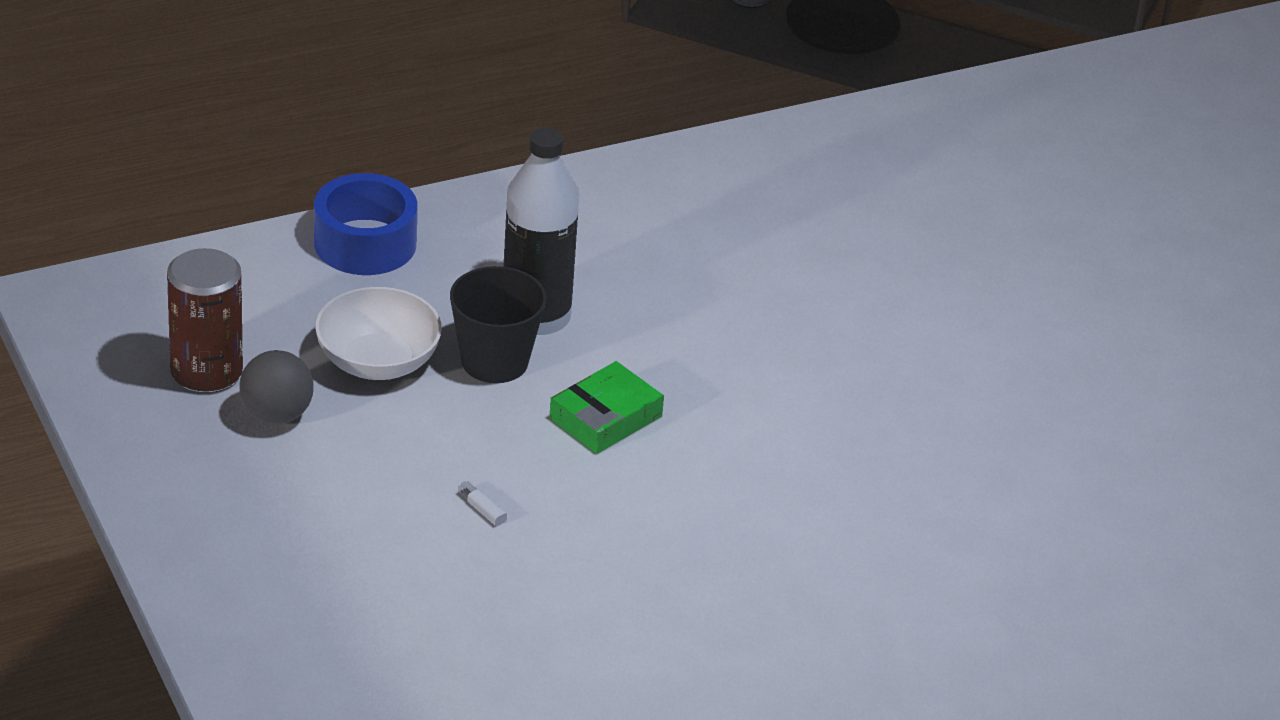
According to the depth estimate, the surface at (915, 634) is 2.78 m from the camera.
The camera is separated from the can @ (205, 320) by 2.90 m.
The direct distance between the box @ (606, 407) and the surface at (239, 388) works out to 0.33 m.
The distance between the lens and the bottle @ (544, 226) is 2.97 m.
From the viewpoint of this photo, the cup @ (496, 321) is 3.03 m away.
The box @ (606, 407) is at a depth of 2.94 m.
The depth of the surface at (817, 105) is 3.37 m.
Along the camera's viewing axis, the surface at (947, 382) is 3.04 m out.
